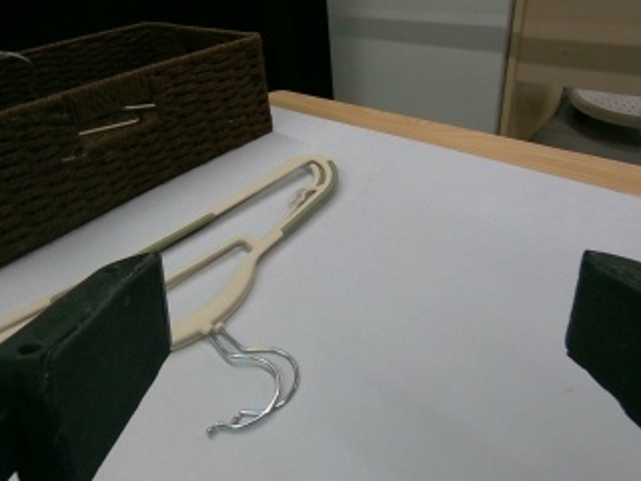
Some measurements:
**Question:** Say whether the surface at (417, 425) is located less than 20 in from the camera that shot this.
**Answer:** Yes

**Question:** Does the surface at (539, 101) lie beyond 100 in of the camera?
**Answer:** No

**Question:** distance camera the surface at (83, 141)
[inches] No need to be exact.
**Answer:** The depth is 16 in.

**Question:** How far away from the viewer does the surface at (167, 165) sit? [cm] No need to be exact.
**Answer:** The camera is 48 cm from the surface at (167, 165).

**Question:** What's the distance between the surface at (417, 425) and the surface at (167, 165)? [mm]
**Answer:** approx 376 mm

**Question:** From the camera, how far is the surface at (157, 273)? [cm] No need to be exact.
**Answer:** 9 cm, roughly.

